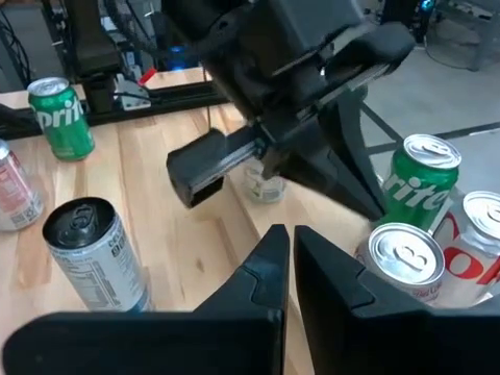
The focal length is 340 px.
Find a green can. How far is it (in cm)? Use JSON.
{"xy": [55, 104], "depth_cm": 49.1}
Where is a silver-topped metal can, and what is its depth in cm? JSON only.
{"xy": [400, 254], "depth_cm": 24.2}
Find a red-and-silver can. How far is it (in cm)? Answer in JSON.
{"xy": [483, 233], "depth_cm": 26.1}
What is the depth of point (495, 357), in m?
0.04
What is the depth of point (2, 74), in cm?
145.3
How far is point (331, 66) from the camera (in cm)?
22.7
